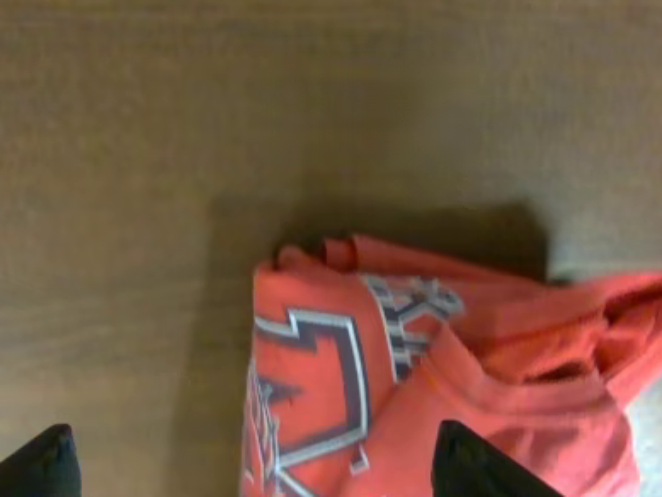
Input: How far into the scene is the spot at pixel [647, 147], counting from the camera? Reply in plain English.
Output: 353 mm, roughly.
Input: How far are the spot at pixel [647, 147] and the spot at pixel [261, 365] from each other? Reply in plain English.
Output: The distance is about 265 mm.
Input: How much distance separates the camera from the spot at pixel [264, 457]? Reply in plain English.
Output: It's about 257 mm away.
